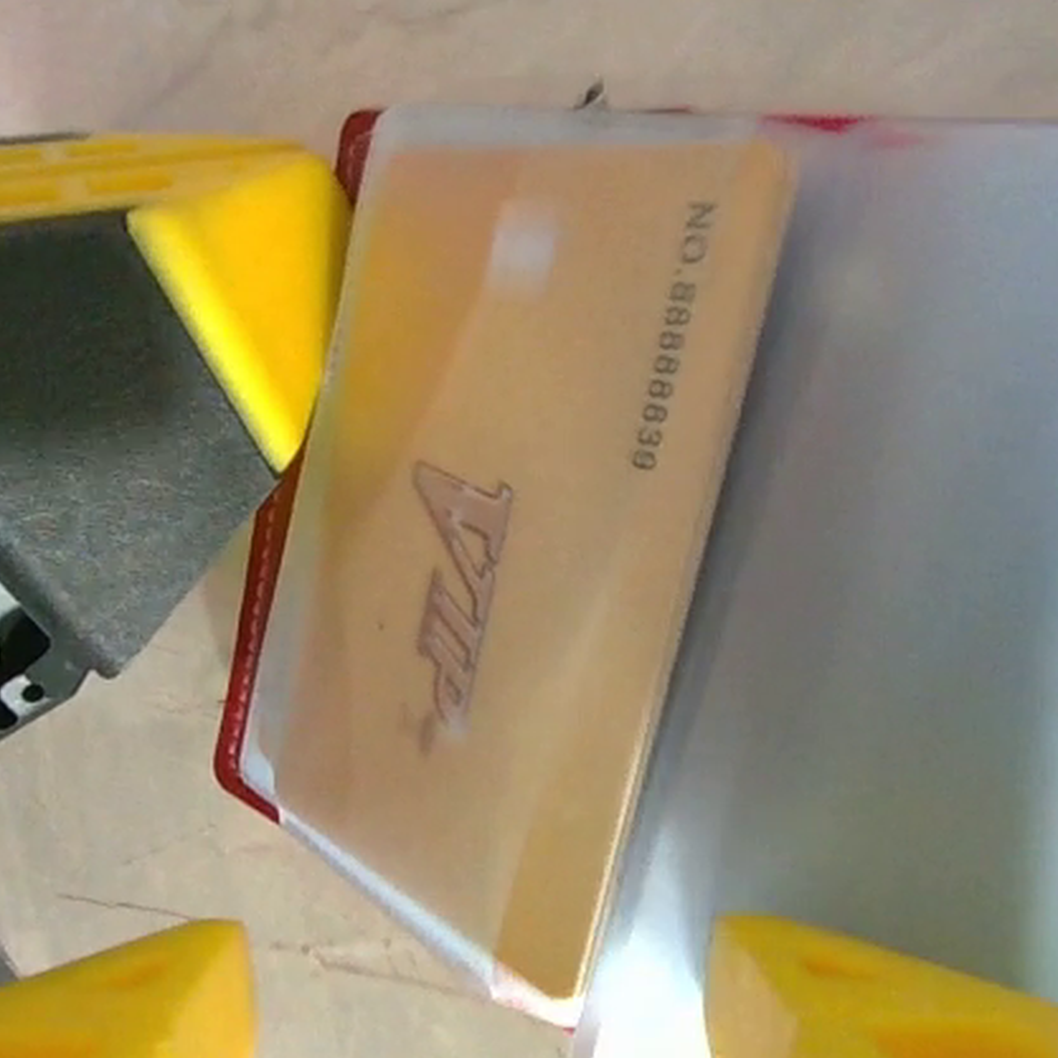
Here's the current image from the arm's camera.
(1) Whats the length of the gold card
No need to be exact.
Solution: 9 centimetres
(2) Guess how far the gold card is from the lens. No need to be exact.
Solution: 11 centimetres
